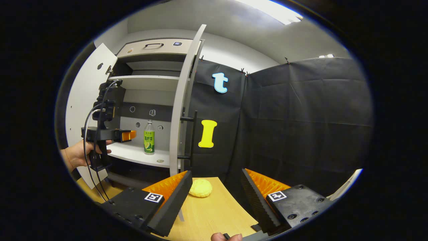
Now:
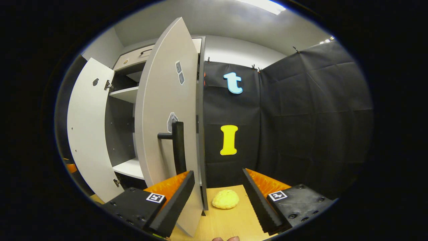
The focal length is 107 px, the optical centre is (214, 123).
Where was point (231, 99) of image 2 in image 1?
[215, 97]
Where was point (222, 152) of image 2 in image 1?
[200, 144]
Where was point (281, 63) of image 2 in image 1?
[269, 71]
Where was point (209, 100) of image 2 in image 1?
[195, 95]
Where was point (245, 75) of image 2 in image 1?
[233, 77]
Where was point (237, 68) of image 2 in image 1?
[227, 69]
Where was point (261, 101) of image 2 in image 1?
[243, 103]
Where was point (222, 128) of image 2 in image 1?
[203, 121]
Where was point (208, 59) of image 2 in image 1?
[202, 57]
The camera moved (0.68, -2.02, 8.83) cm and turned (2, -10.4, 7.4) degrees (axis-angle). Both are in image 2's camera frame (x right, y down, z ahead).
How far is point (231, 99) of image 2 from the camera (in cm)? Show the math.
Match in image 1: (215, 97)
Lens distortion: small
Without the rotation = (215, 97) rotated by (-2, 10.4, -7.4) degrees = (231, 99)
Parallax in x = 231 - 231 = 0 px, too small to triangulate
Estimated depth: about 102.2 cm
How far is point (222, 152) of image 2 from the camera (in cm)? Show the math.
Match in image 1: (200, 144)
Lens distortion: too large to triangulate
Estimated depth: about 97.4 cm
